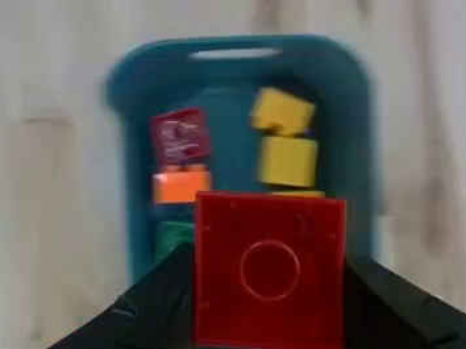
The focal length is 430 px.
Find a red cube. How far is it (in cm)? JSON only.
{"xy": [269, 271], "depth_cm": 8.6}
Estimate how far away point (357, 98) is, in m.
0.238
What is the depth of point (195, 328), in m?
0.087
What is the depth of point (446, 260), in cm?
32.2
